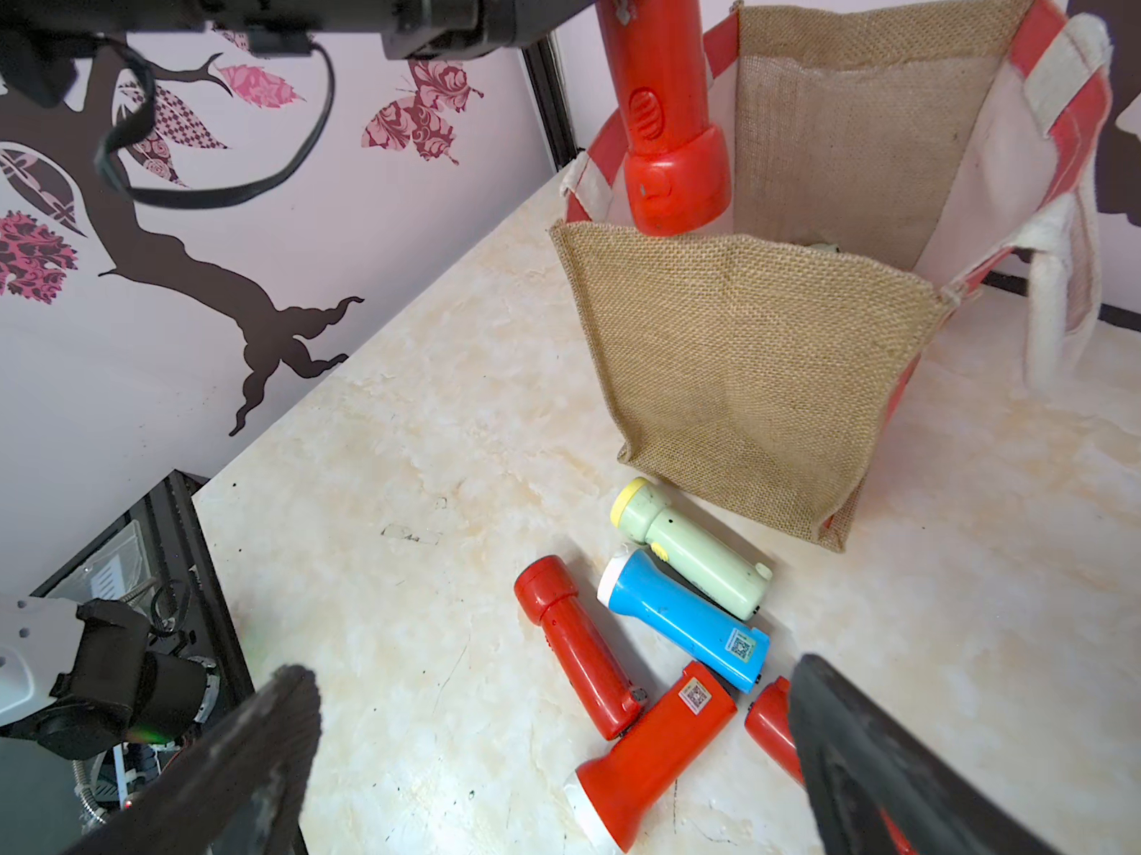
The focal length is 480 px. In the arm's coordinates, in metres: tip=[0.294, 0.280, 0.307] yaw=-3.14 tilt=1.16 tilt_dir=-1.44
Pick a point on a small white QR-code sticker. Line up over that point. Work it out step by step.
Small white QR-code sticker: at (697, 696)
Spot straight below the gripper: (681, 792)
Offset right in the image ≈ 0.019 m
Offset up in the image ≈ 0.045 m
Image right, in the arm's axes = (cos(yaw), sin(yaw)) = (cos(-3.14), sin(-3.14)) = (-1.000, -0.002)
Image up, in the arm's axes = (-sin(yaw), cos(yaw)) = (0.002, -1.000)
Move = offset right * image right + offset up * image up = 0.019 * (-1.000, -0.002) + 0.045 * (0.002, -1.000) = (-0.019, -0.045) m
Goal = tip + move = (0.294, 0.280) + (-0.019, -0.045) = (0.275, 0.235) m
Length of the move = sqrt((-0.019)^2 + (-0.045)^2) = 0.049 m
Already lined up (within 0.02 m)? 0.049 >= 0.02, so no
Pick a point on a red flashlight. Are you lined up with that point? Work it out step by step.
Red flashlight: at (544, 588)
Spot straight below the gripper: (681, 792)
Offset right in the image ≈ -0.082 m
Offset up in the image ≈ 0.115 m
Image right, in the arm's axes = (cos(yaw), sin(yaw)) = (cos(-3.14), sin(-3.14)) = (-1.000, -0.002)
Image up, in the arm's axes = (-sin(yaw), cos(yaw)) = (0.002, -1.000)
Move = offset right * image right + offset up * image up = -0.082 * (-1.000, -0.002) + 0.115 * (0.002, -1.000) = (0.082, -0.115) m
Goal = tip + move = (0.294, 0.280) + (0.082, -0.115) = (0.376, 0.165) m
Length of the move = sqrt(0.082^2 + (-0.115)^2) = 0.141 m
Lined up (within 0.02 m)? 0.141 >= 0.02, so no
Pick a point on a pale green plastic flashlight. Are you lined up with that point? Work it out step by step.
Pale green plastic flashlight: at (731, 579)
Spot straight below the gripper: (681, 792)
Offset right in the image ≈ 0.054 m
Offset up in the image ≈ 0.111 m
Image right, in the arm's axes = (cos(yaw), sin(yaw)) = (cos(-3.14), sin(-3.14)) = (-1.000, -0.002)
Image up, in the arm's axes = (-sin(yaw), cos(yaw)) = (0.002, -1.000)
Move = offset right * image right + offset up * image up = 0.054 * (-1.000, -0.002) + 0.111 * (0.002, -1.000) = (-0.054, -0.111) m
Goal = tip + move = (0.294, 0.280) + (-0.054, -0.111) = (0.240, 0.169) m
Length of the move = sqrt((-0.054)^2 + (-0.111)^2) = 0.123 m
Lined up (within 0.02 m)? 0.123 >= 0.02, so no
